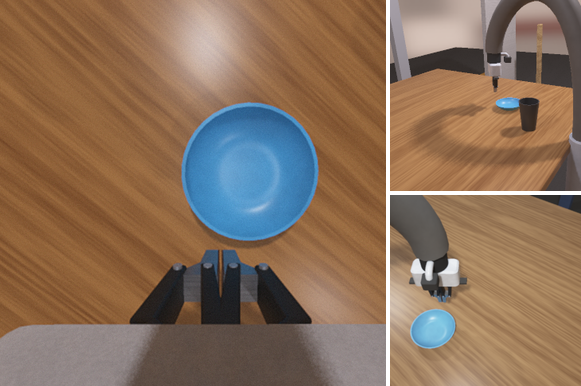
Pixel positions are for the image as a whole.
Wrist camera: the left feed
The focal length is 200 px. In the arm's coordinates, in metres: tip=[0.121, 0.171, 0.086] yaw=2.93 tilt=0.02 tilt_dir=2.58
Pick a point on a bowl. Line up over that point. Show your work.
Bowl: pixel (249, 171)
Spot straight below the gripper: (218, 228)
Gap right in the picture ≈ 0.030 m
Gap up in the picture ≈ 0.057 m
Picture right, in the arm's axes = (cos(yaw), sin(yaw)) = (cos(2.93), sin(2.93)) = (-0.978, 0.210)
Picture up, in the arm's axes = (-sin(yaw), cos(yaw)) = (-0.210, -0.978)
Move = gap right × picture right + gap up × picture up = 0.030 × (-0.978, 0.210) + 0.057 × (-0.210, -0.978) = (-0.041, -0.049) m
Goal = tip + move = (0.121, 0.171) + (-0.041, -0.049) = (0.080, 0.122) m
Length of the move = √((-0.041)² + (-0.049)²) = 0.064 m
Lined up before moving (within 0.02 m)? 0.064 ≥ 0.02, so no
